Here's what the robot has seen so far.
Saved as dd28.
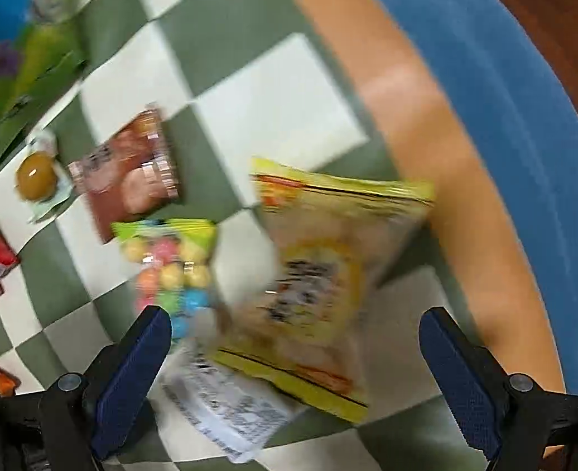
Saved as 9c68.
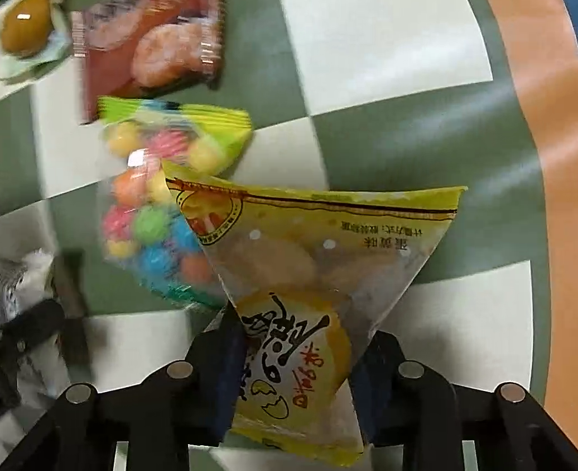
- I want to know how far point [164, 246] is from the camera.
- ~14.3 cm
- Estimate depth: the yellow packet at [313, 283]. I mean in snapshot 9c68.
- ~9.2 cm
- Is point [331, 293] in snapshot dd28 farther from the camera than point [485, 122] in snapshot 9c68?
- yes
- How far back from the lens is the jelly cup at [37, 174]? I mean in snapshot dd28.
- ~21.5 cm
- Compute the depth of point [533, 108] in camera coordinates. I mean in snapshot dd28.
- ~17.4 cm
